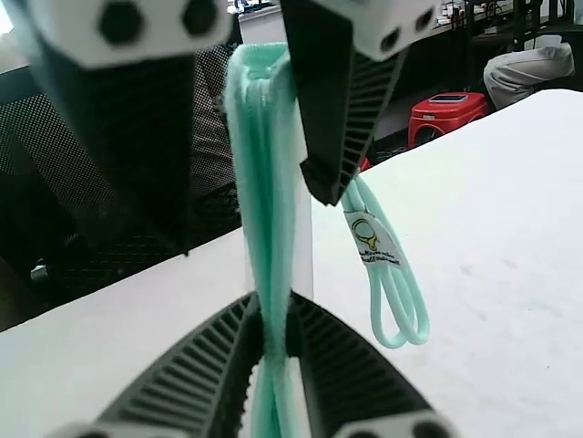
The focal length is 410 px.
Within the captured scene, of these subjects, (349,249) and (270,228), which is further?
(349,249)

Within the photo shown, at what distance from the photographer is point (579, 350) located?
0.940 ft

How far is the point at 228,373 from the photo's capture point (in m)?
0.094

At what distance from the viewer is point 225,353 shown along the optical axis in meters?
0.100

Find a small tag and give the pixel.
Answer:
[369,241]

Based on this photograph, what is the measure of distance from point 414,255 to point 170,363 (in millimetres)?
358

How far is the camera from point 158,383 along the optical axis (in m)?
0.089

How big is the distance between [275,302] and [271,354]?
16mm

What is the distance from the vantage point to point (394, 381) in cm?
9.1

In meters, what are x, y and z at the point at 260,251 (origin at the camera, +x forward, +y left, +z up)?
(0.125, 0.007, -0.011)

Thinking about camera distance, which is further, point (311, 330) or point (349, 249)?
point (349, 249)

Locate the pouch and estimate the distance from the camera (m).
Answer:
[269,182], 0.121 m

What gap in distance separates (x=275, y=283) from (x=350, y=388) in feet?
0.135

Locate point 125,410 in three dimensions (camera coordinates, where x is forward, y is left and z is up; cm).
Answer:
(8.2, 3.1, -3.8)

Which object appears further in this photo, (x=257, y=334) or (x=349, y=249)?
(x=349, y=249)

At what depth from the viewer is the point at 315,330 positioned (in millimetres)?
111

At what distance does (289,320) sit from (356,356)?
2.8 centimetres

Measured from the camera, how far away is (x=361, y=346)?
0.335 ft

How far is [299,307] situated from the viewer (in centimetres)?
12.2
